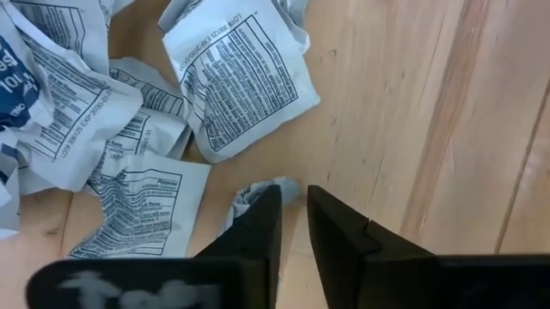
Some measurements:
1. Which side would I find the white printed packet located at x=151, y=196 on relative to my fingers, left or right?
left
